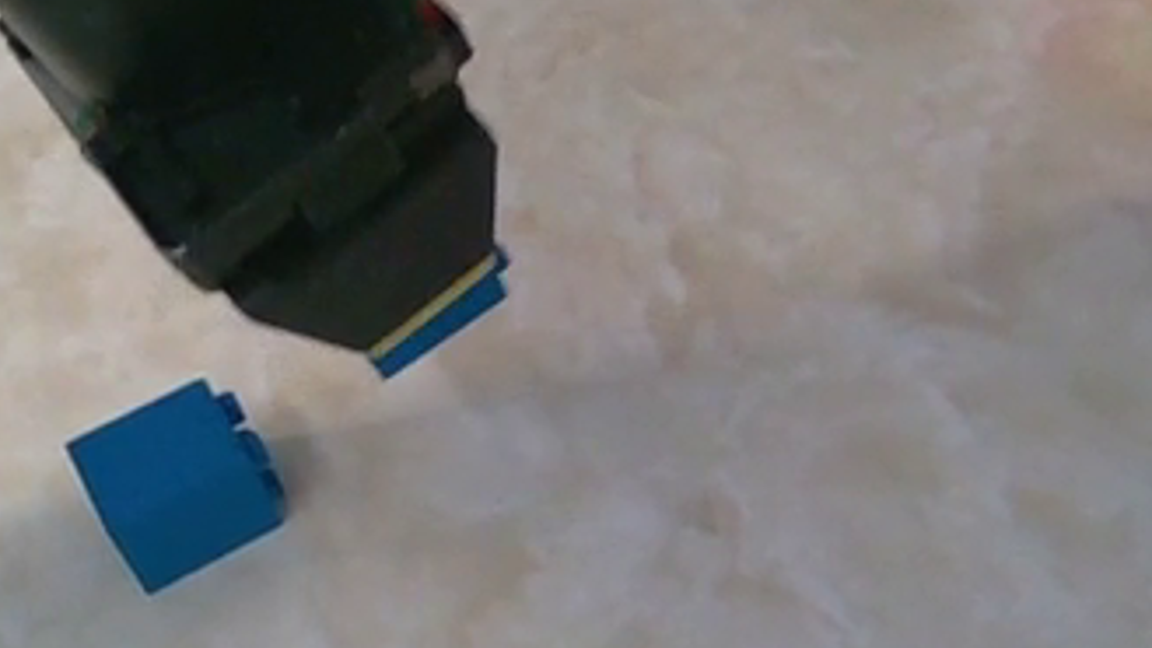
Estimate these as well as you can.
Q: For a two-finger grasp, how wide is the blue lego at [180, 478]?
A: Approximately 4.2 cm
